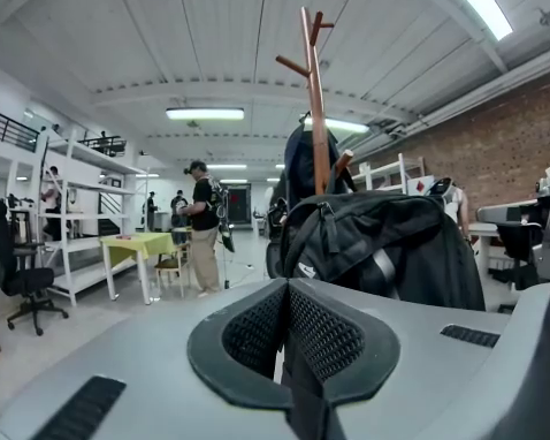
* **sensor-to-surface at (147, 164) distance:** 4.64 m
* **distance camera to the surface at (228, 141):** 4.18 m
* **measured depth of the surface at (368, 107):** 2.39 m
* **more distant: the surface at (441, 158) or the surface at (155, 66):** the surface at (441, 158)
* **depth at the surface at (250, 66):** 1.72 m
